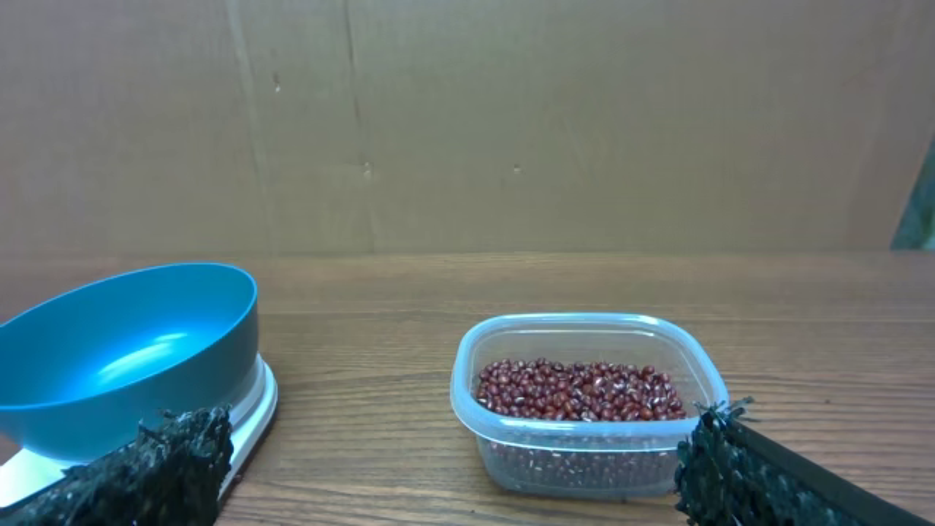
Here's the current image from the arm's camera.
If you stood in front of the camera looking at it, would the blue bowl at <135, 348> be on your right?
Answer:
yes
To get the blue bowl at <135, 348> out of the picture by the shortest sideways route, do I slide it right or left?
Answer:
left
